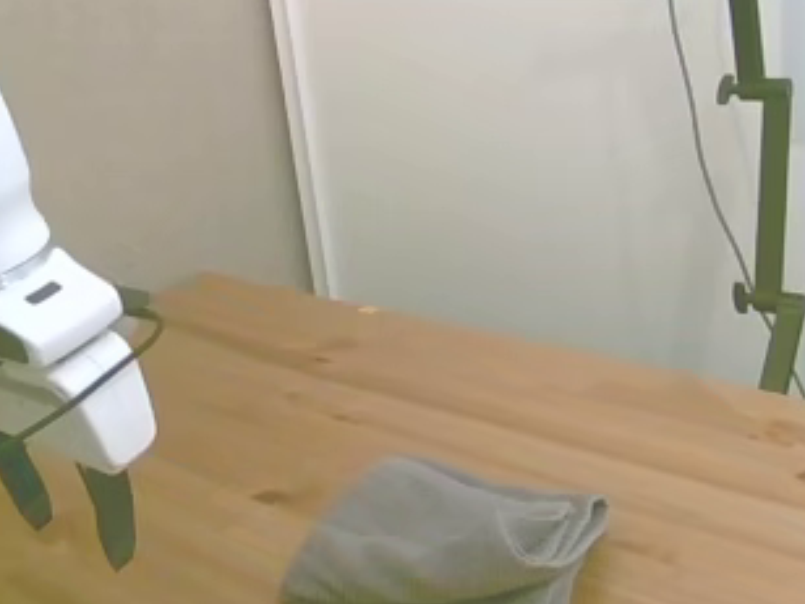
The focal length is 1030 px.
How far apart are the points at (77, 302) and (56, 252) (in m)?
0.051
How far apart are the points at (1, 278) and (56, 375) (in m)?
0.066
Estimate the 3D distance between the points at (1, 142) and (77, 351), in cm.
12.7
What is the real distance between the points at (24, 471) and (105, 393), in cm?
17.0
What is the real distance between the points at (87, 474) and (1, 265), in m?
0.145
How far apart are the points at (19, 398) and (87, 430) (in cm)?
6.4
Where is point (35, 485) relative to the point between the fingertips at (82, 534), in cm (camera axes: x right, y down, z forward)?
-3.7, -2.9, 1.6
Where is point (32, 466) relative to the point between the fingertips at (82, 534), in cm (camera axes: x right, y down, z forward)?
-3.8, -4.2, 1.3
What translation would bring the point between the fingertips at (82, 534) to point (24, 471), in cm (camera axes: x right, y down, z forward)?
-4.2, -4.0, 0.8
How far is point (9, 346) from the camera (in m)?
0.581
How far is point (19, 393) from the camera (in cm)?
63.0
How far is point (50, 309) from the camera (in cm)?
58.5
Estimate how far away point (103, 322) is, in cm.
59.5
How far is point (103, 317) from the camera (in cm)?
59.5
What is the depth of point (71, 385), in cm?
57.5
